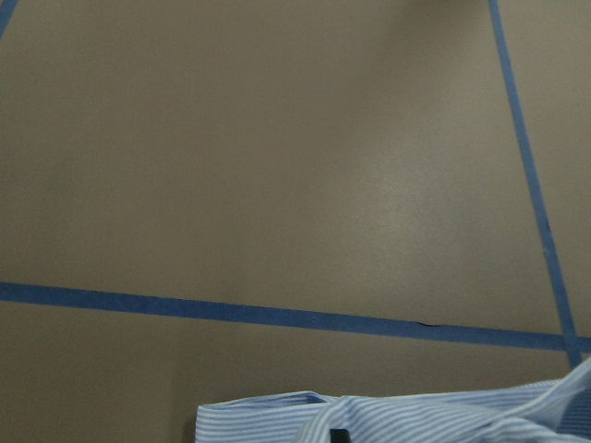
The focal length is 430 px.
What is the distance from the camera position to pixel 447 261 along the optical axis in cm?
28.3

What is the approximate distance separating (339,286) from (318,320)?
26 mm

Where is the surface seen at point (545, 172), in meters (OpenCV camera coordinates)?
(0.192, -0.040, 0.331)

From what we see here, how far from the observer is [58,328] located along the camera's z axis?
22.8 centimetres

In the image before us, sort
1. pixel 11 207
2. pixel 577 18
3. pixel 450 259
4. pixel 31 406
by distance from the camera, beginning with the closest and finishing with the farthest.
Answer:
pixel 31 406, pixel 11 207, pixel 450 259, pixel 577 18

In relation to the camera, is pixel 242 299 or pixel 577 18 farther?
pixel 577 18

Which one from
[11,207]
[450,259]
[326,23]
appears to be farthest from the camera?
[326,23]

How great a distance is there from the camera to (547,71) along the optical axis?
0.380 metres

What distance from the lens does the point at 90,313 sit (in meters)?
0.234

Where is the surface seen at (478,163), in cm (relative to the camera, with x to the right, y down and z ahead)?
(13.7, -4.5, 32.2)

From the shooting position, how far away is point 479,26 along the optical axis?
0.388 metres

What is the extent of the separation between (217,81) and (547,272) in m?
0.266

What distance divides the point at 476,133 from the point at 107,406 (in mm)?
310

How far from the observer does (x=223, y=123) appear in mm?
300

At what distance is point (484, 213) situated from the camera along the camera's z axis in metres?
0.303

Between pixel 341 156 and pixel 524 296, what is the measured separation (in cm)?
15.3

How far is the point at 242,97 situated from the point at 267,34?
67 millimetres

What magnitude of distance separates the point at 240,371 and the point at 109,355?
0.069 m

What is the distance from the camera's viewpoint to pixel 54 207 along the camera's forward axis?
10.01 inches

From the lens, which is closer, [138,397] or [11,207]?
[138,397]

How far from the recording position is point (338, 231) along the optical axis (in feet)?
0.917

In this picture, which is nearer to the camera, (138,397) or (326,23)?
(138,397)

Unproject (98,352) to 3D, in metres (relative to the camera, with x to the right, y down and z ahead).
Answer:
(-0.104, 0.067, 0.226)
